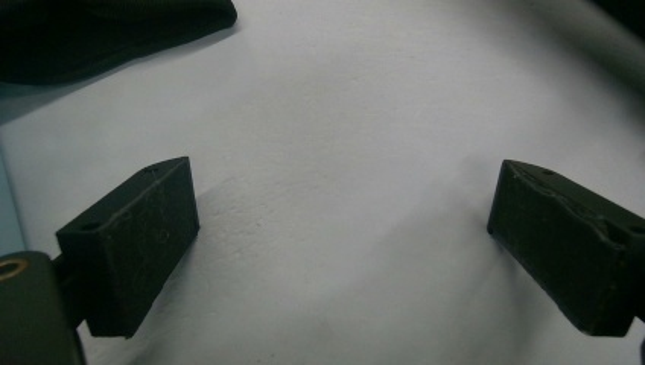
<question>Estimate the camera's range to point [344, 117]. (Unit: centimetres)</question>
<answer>11.5 cm</answer>
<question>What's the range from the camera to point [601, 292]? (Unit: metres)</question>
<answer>0.057 m</answer>
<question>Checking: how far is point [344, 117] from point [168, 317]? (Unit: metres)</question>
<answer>0.081 m</answer>
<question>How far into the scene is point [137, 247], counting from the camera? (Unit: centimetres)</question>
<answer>6.5 cm</answer>
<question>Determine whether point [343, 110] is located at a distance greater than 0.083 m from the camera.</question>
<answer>yes</answer>
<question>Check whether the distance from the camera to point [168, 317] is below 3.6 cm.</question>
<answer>no</answer>
